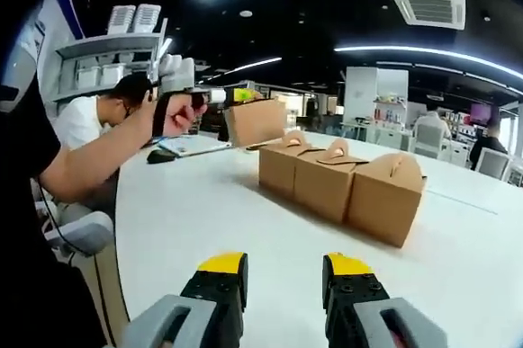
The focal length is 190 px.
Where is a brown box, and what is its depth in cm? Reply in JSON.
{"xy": [388, 183], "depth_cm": 21.1}
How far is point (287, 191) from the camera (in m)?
0.334
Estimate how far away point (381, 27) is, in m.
2.250
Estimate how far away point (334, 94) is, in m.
4.898
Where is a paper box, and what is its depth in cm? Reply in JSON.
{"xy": [255, 122], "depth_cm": 36.3}
